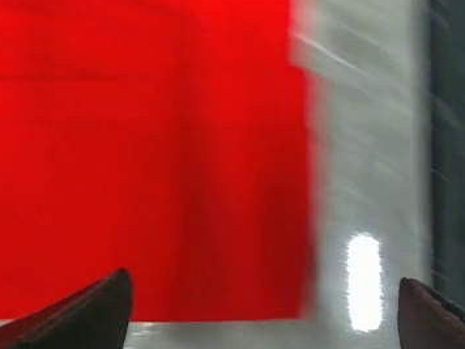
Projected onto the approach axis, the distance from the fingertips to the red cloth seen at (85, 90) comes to eleven centimetres.
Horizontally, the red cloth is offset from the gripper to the left.
